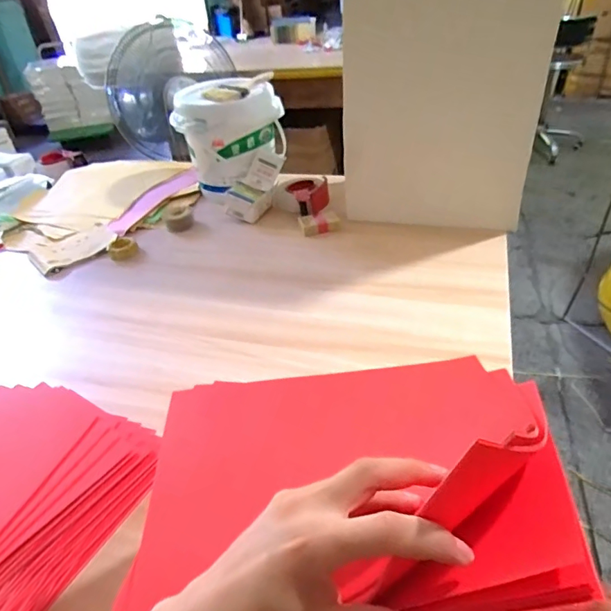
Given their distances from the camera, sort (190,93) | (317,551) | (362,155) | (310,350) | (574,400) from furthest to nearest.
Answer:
(574,400), (190,93), (362,155), (310,350), (317,551)

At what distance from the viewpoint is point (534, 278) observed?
7.223 feet

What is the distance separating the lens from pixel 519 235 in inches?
96.30

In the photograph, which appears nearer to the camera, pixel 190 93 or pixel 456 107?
pixel 456 107

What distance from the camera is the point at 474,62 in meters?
0.92

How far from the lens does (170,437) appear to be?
1.390ft

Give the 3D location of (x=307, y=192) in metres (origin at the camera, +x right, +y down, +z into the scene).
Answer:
(0.006, -0.274, 1.153)

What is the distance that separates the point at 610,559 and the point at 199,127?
1.50 metres

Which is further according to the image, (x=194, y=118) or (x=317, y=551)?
(x=194, y=118)

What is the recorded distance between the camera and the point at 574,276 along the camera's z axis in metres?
2.16

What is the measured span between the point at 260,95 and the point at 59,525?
3.292ft

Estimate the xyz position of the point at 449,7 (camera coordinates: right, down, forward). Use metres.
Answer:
(0.265, -0.548, 0.876)

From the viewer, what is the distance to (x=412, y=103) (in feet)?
3.21

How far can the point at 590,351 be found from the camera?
181.2 centimetres

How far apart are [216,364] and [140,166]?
2.925ft

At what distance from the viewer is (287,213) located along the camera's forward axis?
1215 millimetres

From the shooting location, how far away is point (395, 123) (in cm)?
100.3

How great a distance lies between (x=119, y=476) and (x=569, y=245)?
2.36m

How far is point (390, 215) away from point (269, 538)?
91.0cm

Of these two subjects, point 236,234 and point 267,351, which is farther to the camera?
point 236,234

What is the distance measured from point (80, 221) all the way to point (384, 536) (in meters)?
1.21

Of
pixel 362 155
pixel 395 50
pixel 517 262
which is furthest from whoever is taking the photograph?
pixel 517 262

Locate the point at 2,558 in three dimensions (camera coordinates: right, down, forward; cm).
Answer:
(-30.3, 25.3, 47.7)
